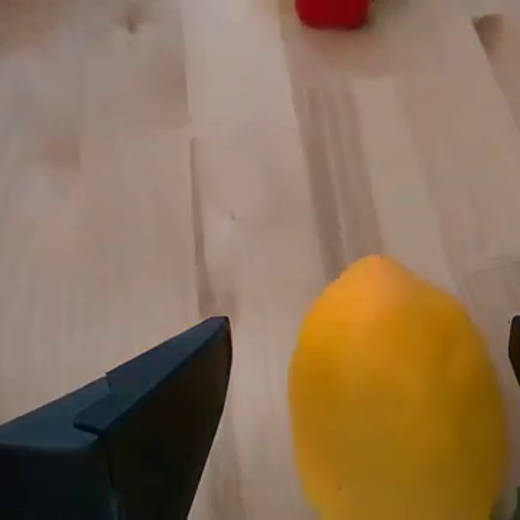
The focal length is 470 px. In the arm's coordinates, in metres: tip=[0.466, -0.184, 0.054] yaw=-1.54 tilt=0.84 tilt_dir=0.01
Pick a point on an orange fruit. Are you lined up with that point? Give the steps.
Orange fruit: pixel (397, 383)
Where the gripper would land if lowered straight down: (372, 346)
Offset right in the picture ≈ 0.005 m
Offset up in the picture ≈ -0.008 m
Picture right, in the arm's axes = (cos(yaw), sin(yaw)) = (cos(-1.54), sin(-1.54)) = (0.031, -1.000)
Picture up, in the arm's axes = (-sin(yaw), cos(yaw)) = (1.000, 0.031)
Move = offset right · picture right + offset up · picture up = 0.005 · (0.031, -1.000) + (-0.008) · (1.000, 0.031) = (-0.008, -0.005) m
New position = tip + move = (0.466, -0.184) + (-0.008, -0.005) = (0.458, -0.189) m
Length of the move = √((-0.008)² + (-0.005)²) = 0.009 m
Lined up (within 0.02 m)? 0.009 < 0.02, so yes
